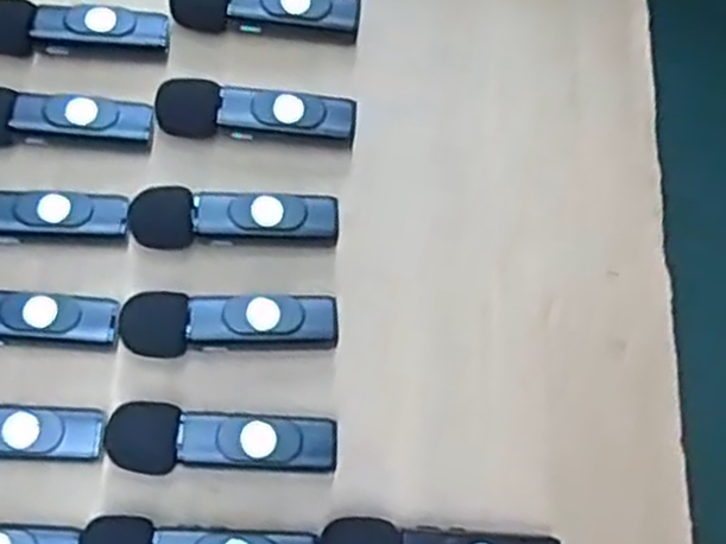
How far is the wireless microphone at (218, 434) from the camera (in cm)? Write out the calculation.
Edge pixels: (103, 439), (336, 439)
Physical span across the line of sight: about 6.7 cm
Span in pixels = 336 - 103 = 233 px
Focal length: about 880 px
Depth = focal length * physical span / span in pixels = 880 * 6.7 / 233 = 25.3 cm
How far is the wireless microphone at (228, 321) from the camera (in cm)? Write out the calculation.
Edge pixels: (118, 325), (337, 325)
Physical span across the line of sight: about 6.6 cm
Span in pixels = 337 - 118 = 219 px
Depth = focal length * physical span / span in pixels = 880 * 6.6 / 219 = 26.5 cm
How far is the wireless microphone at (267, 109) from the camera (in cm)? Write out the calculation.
Edge pixels: (155, 107), (356, 118)
Physical span across the line of sight: about 6.6 cm
Span in pixels = sqrt((356 - 155)^2 + (118 - 107)^2) = 201 px
Depth = focal length * physical span / span in pixels = 880 * 6.6 / 201 = 28.9 cm
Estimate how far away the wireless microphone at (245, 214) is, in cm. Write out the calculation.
Edge pixels: (127, 218), (338, 218)
Physical span across the line of sight: about 6.6 cm
Span in pixels = 338 - 127 = 211 px
Depth = focal length * physical span / span in pixels = 880 * 6.6 / 211 = 27.5 cm
